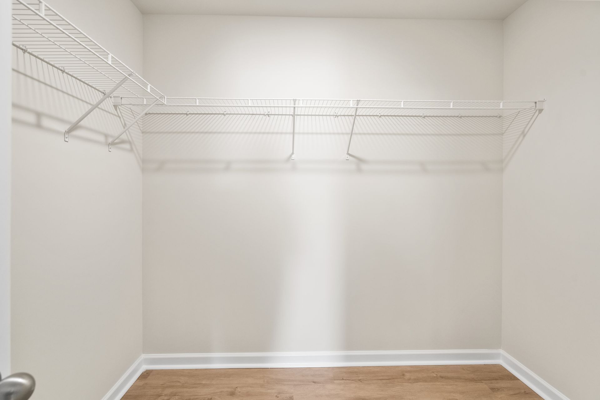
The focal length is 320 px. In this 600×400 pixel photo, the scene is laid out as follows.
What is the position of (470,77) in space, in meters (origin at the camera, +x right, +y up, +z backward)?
(1.25, 0.90, -2.35)

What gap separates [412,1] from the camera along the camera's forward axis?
2.12 metres

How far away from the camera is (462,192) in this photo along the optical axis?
236cm

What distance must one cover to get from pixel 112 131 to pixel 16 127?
27.3 inches

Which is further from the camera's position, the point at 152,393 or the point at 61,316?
the point at 152,393

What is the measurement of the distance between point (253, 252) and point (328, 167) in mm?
819

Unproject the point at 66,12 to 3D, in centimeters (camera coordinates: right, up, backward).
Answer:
(-109, 88, -149)

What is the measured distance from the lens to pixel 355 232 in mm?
2342

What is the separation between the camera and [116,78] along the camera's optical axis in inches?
72.8

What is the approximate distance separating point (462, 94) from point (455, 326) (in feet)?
5.60

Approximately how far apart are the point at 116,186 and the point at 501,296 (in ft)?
9.04

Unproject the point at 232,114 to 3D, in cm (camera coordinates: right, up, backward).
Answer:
(-48, 61, -229)

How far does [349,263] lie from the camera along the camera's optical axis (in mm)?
2340

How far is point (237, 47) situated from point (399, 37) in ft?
3.87

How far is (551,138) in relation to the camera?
6.41ft

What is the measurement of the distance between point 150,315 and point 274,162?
4.61 ft

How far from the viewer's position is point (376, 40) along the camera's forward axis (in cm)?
233

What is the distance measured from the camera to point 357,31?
2.32 m

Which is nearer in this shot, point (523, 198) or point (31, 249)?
point (31, 249)

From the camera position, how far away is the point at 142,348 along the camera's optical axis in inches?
90.2

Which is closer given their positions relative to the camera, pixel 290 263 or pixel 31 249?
pixel 31 249
